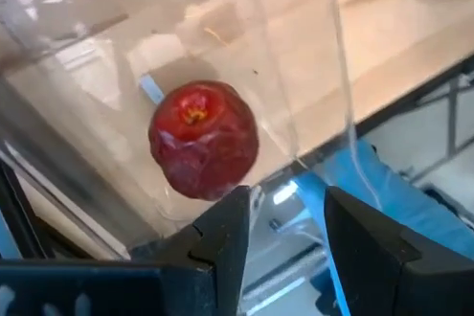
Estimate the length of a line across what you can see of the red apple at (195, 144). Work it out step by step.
Physical size: about 6.7 cm
Opposite edges: (161, 167), (249, 108)
Apparent size = sqrt((249 - 161)^2 + (167 - 108)^2) = 106 px
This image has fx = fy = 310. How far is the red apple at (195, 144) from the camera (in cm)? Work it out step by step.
Depth = focal length * physical size / apparent size = 310 * 6.7 / 106 = 19.6 cm
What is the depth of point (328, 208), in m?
0.101
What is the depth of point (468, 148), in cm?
223.3
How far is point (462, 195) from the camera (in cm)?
256.6
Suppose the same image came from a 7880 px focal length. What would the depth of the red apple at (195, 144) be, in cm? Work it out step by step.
Depth = focal length * physical size / apparent size = 7880 * 6.7 / 106 = 498.1 cm
